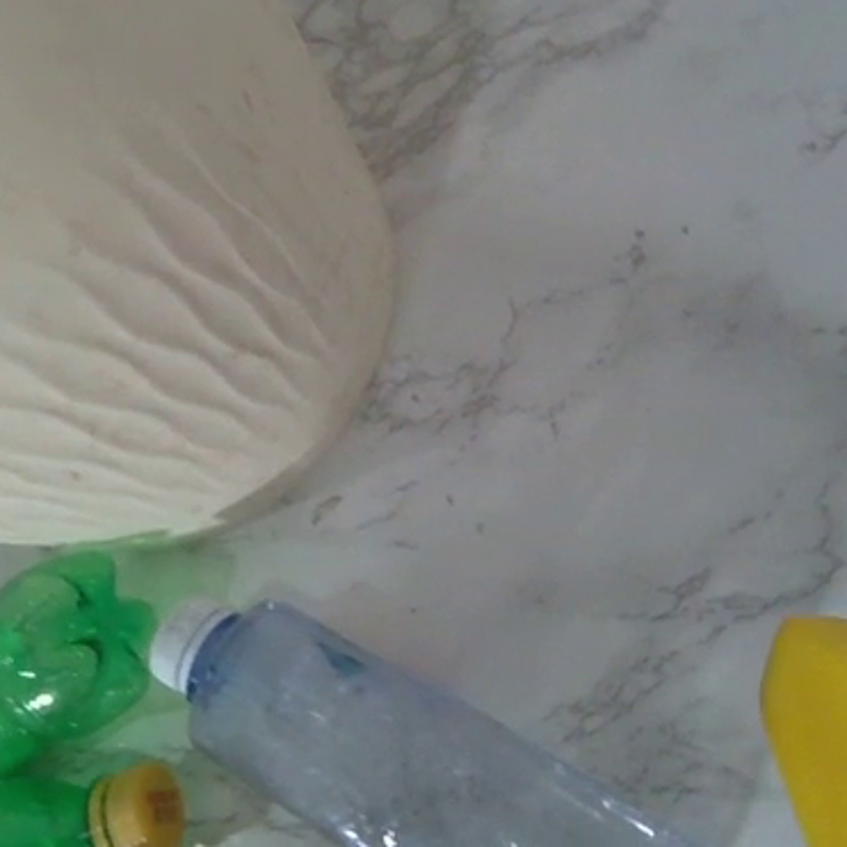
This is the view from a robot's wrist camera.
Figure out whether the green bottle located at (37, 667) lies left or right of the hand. left
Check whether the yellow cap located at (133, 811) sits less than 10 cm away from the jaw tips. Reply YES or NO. NO.
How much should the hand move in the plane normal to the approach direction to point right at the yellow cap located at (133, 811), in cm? left by 6.2, down by 19.5
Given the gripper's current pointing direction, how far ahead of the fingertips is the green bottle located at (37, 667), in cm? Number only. 15.7
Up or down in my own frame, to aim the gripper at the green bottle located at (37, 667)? down
